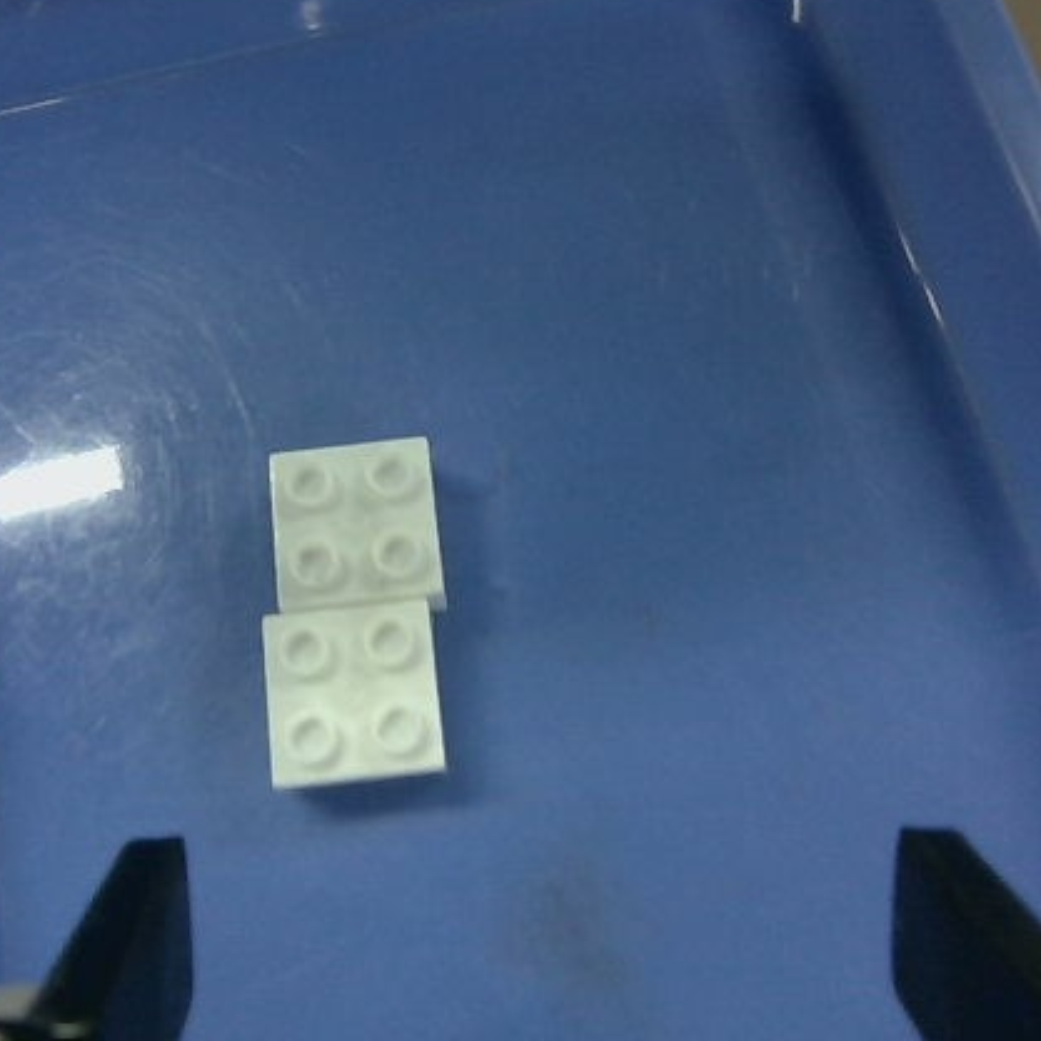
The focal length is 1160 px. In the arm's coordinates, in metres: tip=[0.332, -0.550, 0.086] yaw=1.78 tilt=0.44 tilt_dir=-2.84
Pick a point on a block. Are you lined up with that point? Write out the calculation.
Block: pixel (353, 690)
Where the gripper would land: (530, 853)
Error right in the image ≈ -0.032 m
Error up in the image ≈ 0.029 m
Image right, in the arm's axes = (cos(yaw), sin(yaw)) = (cos(1.78), sin(1.78)) = (-0.208, 0.978)
Image up, in the arm's axes = (-sin(yaw), cos(yaw)) = (-0.978, -0.208)
Move = error right · image right + error up · image up = -0.032 · (-0.208, 0.978) + 0.029 · (-0.978, -0.208) = (-0.022, -0.037) m
Target = tip + move = (0.332, -0.550) + (-0.022, -0.037) = (0.310, -0.587) m
Distance to move = √((-0.022)² + (-0.037)²) = 0.043 m
Lined up (within 0.02 m)? 0.043 ≥ 0.02, so no
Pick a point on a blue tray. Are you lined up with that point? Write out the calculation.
Blue tray: pixel (630, 173)
Where the gripper would land: (530, 853)
Error right in the image ≈ 0.030 m
Error up in the image ≈ 0.150 m
Image right, in the arm's axes = (cos(yaw), sin(yaw)) = (cos(1.78), sin(1.78)) = (-0.208, 0.978)
Image up, in the arm's axes = (-sin(yaw), cos(yaw)) = (-0.978, -0.208)
Move = error right · image right + error up · image up = 0.030 · (-0.208, 0.978) + 0.150 · (-0.978, -0.208) = (-0.153, -0.002) m
Target = tip + move = (0.332, -0.550) + (-0.153, -0.002) = (0.179, -0.552) m
Distance to move = √((-0.153)² + (-0.002)²) = 0.153 m
Lined up (within 0.02 m)? 0.153 ≥ 0.02, so no
